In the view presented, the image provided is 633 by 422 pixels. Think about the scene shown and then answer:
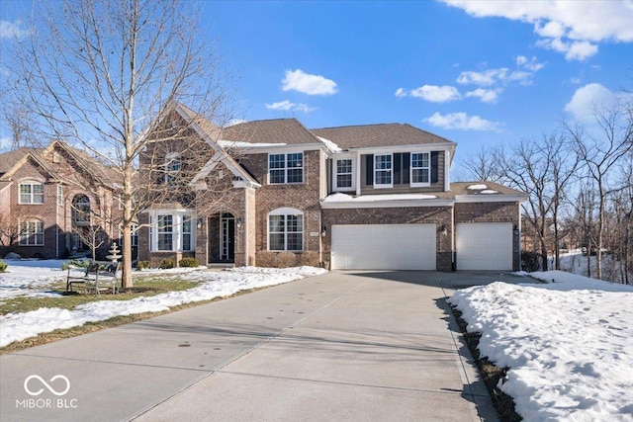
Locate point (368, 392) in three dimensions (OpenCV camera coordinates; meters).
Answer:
(0.57, 1.99, 4.78)

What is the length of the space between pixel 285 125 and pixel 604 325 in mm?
20644

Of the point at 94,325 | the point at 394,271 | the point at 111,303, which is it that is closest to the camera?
the point at 94,325

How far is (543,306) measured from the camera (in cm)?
940

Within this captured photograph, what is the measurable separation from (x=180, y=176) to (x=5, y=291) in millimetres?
6018

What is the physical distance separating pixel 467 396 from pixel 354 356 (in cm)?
181

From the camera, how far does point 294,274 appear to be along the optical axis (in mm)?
19109

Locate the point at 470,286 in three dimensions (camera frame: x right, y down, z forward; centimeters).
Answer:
(538, 263, 1532)

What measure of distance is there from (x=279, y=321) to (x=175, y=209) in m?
15.4

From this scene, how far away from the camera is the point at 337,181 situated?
2492cm

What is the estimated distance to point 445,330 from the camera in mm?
8094

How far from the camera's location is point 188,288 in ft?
45.6

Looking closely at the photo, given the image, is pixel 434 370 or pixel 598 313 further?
pixel 598 313

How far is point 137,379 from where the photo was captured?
16.8ft

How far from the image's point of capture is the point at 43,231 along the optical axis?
3125 cm

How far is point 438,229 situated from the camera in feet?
71.0

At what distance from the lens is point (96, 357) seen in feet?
19.8

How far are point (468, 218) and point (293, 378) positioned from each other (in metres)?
18.7

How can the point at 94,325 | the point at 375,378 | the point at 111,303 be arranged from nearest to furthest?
1. the point at 375,378
2. the point at 94,325
3. the point at 111,303

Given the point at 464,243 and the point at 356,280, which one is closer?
the point at 356,280

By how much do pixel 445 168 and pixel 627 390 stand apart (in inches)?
777

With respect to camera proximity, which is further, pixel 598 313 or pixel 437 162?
pixel 437 162

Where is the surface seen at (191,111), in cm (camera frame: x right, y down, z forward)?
(-376, -300, 1317)
